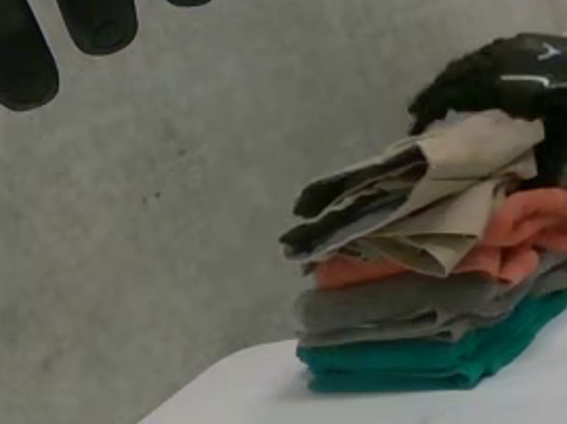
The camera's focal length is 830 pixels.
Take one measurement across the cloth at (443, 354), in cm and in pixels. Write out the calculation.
Actual size ≈ 20.7 cm
Edge pixels: (311, 383), (537, 334)
Size in the image = √((537 - 311)² + (383 - 334)²) = 231 px
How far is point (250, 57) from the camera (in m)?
1.156
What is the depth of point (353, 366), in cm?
71.3
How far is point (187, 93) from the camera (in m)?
1.039
